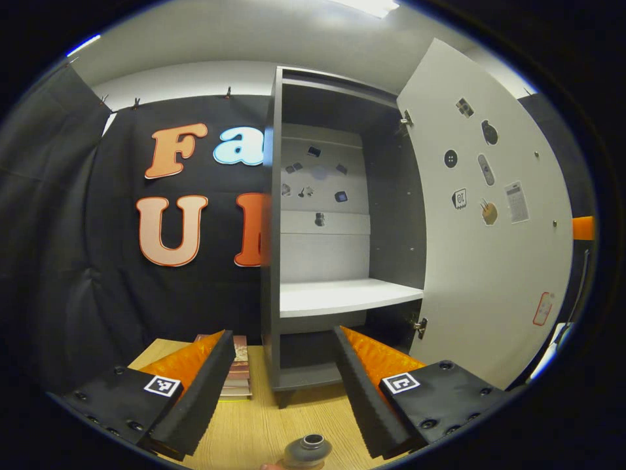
The distance between the lens and the surface at [294, 216] is 62 centimeters.
The distance from the camera to the surface at [258, 109] comes out to 82 centimeters.
The distance from the camera to the surface at [235, 375] is 34 centimeters.
Between the surface at [391, 338] and the surface at [247, 136], the lens is nearest to the surface at [391, 338].
